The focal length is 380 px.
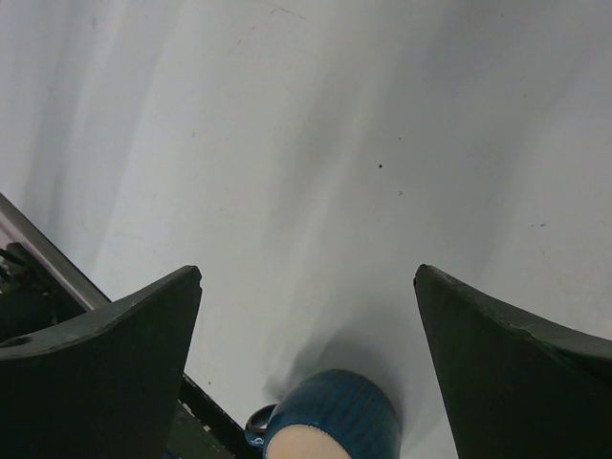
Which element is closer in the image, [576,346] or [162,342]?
[576,346]

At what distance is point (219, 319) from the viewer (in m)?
0.315

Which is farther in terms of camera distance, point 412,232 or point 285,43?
point 285,43

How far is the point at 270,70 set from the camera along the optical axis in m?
0.274

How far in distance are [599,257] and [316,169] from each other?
0.568 ft

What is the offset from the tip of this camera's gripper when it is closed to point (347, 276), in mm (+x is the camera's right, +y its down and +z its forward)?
(27, 14, 110)

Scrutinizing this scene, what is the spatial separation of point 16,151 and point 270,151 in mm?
354

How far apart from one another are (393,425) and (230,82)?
0.889 ft

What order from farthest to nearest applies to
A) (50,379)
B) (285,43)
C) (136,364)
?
(285,43) → (136,364) → (50,379)

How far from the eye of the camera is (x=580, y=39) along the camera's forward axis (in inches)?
7.51

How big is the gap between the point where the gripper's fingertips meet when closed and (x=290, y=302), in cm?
13.8

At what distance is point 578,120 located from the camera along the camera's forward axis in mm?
194

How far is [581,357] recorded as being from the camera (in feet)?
0.198

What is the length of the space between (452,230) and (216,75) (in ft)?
0.706

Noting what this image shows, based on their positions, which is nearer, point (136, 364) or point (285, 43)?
point (136, 364)

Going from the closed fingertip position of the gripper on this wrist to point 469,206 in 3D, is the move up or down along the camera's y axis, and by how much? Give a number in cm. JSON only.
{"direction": "up", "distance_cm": 3.2}

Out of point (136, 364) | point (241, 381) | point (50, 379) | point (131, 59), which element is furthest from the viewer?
point (131, 59)

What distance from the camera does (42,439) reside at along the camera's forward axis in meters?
0.066

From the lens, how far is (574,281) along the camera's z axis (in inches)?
7.88

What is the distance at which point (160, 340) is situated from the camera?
0.111 m

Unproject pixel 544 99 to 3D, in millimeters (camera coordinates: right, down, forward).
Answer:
(127, -71, 200)

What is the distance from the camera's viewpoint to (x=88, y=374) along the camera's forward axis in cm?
7.6

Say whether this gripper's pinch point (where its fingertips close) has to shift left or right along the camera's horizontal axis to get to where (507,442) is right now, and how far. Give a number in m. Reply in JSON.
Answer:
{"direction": "right", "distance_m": 0.045}

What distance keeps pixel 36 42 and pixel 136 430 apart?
470 millimetres

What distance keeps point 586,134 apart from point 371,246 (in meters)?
0.133

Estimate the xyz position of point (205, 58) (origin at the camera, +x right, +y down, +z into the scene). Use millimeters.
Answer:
(-85, -140, 300)

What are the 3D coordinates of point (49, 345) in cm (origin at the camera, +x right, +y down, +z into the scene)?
(-5.2, 2.3, 7.4)
